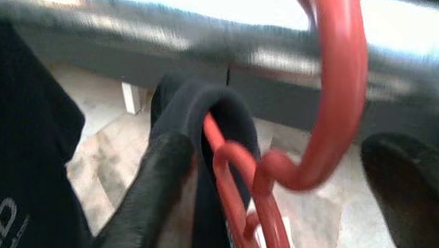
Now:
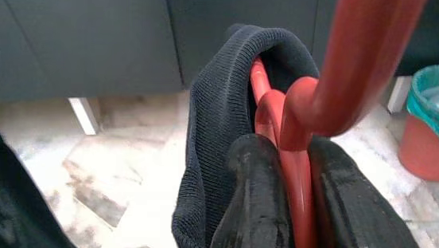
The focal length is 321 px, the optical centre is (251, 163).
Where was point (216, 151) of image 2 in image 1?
moved
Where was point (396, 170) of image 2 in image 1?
out of view
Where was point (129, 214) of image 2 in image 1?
hidden
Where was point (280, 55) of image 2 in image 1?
moved
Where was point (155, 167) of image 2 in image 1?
hidden
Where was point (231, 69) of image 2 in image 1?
moved
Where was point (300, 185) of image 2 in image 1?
moved
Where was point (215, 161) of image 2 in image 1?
moved
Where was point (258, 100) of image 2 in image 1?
on the gripper
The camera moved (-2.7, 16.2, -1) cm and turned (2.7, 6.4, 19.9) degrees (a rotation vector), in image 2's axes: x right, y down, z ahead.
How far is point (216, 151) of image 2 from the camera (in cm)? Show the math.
Match in image 1: it moved, so can't triangulate
Depth ≈ 11.5 cm
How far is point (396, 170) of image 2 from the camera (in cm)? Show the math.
Match in image 1: out of view, so can't triangulate
Depth ≈ 101.7 cm
